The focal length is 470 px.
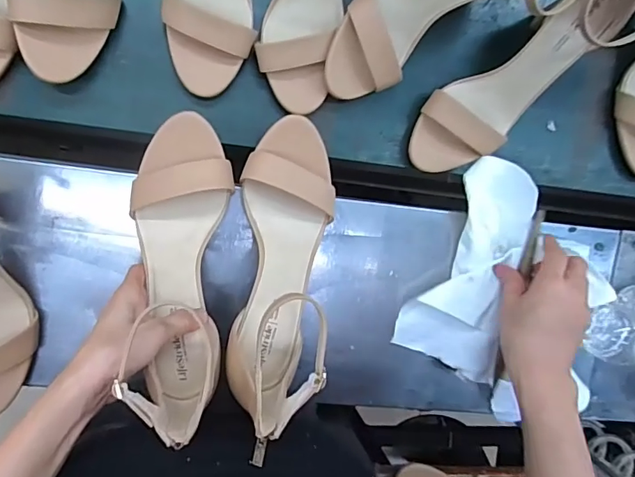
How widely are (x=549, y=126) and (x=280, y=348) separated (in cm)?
43.1

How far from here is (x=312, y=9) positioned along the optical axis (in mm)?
506

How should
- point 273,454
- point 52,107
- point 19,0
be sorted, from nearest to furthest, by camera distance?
point 273,454 → point 19,0 → point 52,107

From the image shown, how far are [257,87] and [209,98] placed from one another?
0.182 ft

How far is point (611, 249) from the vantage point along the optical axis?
0.594m

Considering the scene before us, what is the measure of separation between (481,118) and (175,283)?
0.397 meters

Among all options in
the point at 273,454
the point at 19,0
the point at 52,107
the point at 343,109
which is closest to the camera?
the point at 273,454

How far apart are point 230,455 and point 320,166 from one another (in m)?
0.272

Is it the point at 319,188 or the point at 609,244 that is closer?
the point at 319,188

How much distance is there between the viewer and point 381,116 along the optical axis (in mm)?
552

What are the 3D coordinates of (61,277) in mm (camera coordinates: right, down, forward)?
(-261, 39, 463)

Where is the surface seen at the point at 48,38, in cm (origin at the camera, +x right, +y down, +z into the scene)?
(-26.0, -19.4, 42.8)

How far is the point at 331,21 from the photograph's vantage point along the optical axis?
0.514 metres

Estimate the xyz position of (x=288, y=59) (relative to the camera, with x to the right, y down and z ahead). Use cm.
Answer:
(-3.2, -19.1, 49.5)

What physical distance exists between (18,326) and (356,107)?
0.422m

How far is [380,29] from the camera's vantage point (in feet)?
1.618

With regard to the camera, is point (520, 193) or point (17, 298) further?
point (520, 193)

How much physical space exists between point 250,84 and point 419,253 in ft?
0.865

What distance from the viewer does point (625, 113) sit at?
1.986 ft

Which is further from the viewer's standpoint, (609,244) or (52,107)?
(609,244)

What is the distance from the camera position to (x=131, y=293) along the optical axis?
0.391m

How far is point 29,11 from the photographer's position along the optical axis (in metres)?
0.411

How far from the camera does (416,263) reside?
53.4 centimetres
